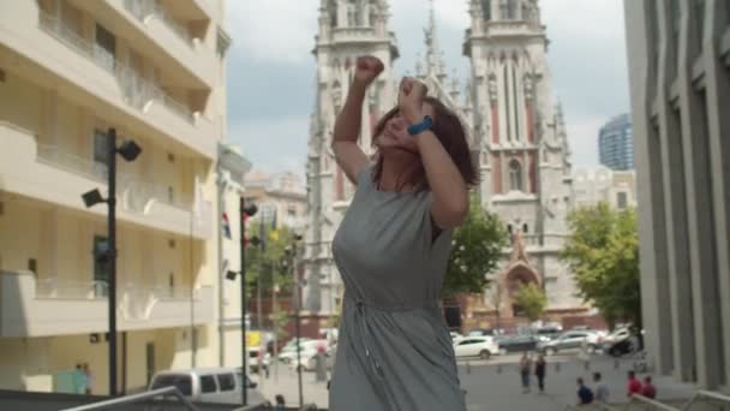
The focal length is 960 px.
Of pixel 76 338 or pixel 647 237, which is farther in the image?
pixel 647 237

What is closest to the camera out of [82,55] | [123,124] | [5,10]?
[5,10]

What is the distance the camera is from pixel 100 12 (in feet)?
74.2

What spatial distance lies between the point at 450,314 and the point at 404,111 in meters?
1.00

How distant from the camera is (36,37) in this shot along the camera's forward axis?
60.3 ft

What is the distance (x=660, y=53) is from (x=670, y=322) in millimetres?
7447

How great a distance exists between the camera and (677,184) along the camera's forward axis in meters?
24.6

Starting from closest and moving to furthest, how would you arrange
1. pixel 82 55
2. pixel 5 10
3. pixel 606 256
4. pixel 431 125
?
pixel 431 125 → pixel 5 10 → pixel 82 55 → pixel 606 256

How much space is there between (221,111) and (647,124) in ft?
49.5

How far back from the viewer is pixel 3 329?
17609 millimetres

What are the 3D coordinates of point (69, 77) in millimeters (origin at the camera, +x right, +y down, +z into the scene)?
(-6168, -2665, 19953)

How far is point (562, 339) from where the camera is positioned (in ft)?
192

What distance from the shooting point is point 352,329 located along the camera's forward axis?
345 cm

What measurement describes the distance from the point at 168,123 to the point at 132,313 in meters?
5.33

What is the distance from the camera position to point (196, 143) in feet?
94.6

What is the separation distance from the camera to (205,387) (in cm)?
2094

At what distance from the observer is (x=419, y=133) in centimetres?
331

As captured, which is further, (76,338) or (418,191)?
(76,338)

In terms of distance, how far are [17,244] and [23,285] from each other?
76.9 inches

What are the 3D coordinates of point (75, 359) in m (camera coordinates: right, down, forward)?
(-7.04, 3.74, 23.23)

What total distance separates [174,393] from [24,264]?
1457cm

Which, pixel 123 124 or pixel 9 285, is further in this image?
pixel 123 124

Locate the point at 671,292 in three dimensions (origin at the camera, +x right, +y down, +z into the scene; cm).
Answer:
(805, 228, 2512)
